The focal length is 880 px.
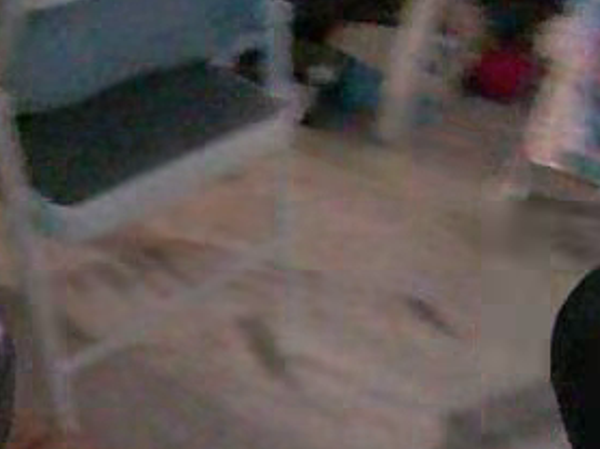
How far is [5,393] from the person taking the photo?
0.10 meters

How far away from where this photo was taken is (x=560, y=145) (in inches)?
58.60

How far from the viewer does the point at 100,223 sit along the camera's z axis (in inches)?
33.25

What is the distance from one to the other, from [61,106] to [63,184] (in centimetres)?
13.4

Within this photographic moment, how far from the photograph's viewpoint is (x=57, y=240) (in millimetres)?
829

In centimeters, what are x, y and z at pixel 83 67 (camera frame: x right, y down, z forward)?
(-22.3, -16.0, 89.4)

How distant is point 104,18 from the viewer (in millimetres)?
843

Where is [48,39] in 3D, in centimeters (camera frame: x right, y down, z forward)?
(-23.2, -17.0, 80.1)

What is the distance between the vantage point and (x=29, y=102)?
2.861ft

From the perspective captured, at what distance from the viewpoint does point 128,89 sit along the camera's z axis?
1.00 m

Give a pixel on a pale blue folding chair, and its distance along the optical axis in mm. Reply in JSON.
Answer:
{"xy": [139, 67], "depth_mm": 991}

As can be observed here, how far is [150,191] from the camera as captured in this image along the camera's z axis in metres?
0.89
